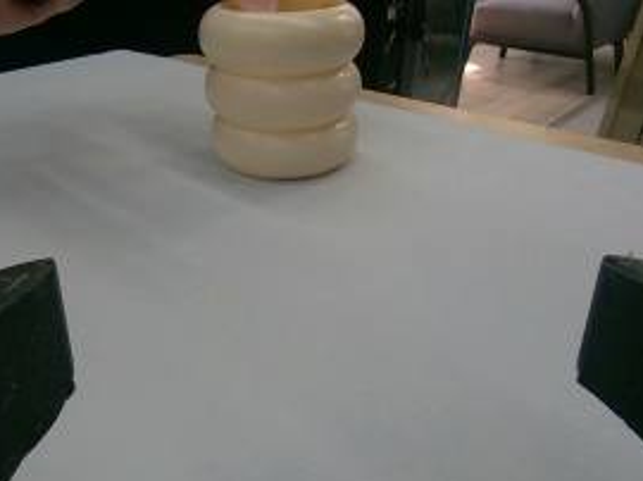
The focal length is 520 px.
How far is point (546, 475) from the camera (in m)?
0.159
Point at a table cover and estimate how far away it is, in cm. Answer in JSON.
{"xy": [320, 358], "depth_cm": 20.4}
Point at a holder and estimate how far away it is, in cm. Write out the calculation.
Location: (284, 91)
Edge pixels: (205, 90), (358, 90)
Size in pixels = 358 - 205 = 153 px
Physical size ≈ 9.6 cm
Distance from the camera = focal length * physical size / size in pixels = 520 * 9.6 / 153 = 32.6 cm
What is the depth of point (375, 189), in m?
0.330
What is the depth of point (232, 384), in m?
0.194
